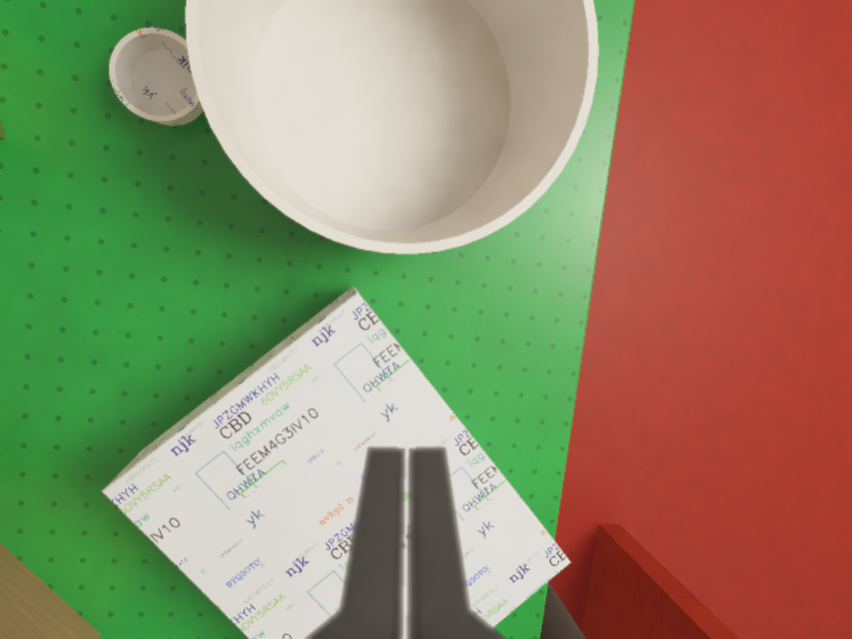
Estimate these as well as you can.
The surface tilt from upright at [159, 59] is 90 deg.
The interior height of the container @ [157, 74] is 1.8 cm.
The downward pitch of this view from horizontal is 78 deg.
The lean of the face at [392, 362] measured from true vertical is 90 deg.
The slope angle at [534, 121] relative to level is 82 deg.
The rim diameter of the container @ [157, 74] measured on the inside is 4.4 cm.
